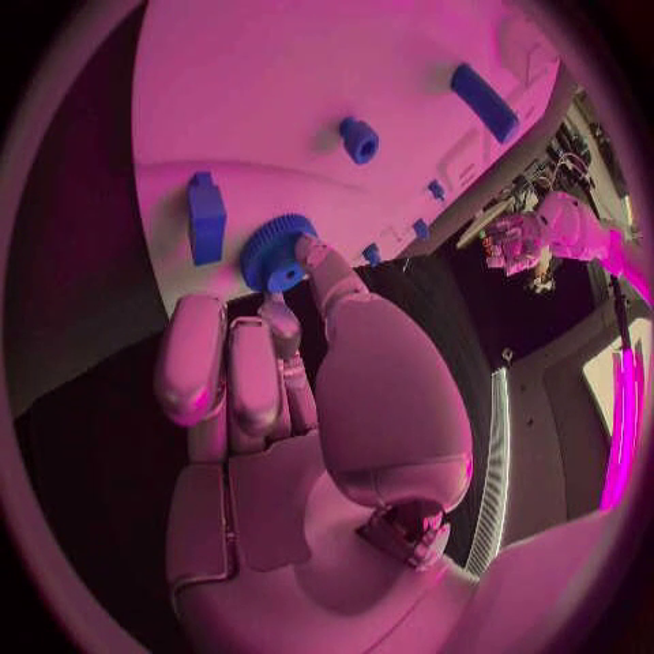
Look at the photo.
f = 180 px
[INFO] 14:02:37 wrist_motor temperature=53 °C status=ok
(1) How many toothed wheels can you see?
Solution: I can see one toothed wheel.
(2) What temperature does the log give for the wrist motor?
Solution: The log gives the wrist motor temperature as 53 °C.
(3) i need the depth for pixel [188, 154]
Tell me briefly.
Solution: Maybe 1.6 in.
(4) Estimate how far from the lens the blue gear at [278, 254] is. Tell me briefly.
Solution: Roughly 4.3 in.
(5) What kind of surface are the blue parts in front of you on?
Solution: They are on a smooth, pale panel that looks pink in this light.
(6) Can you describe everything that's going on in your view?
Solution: My hand is reaching up to a blue gear on a smooth panel, with a finger or thumb touching it. Several other blue parts of different shapes are on the same panel, and the view has a strong pink tint. Another robotic-looking hand and arm, some wiring and a bright magenta strip are visible off to the right.
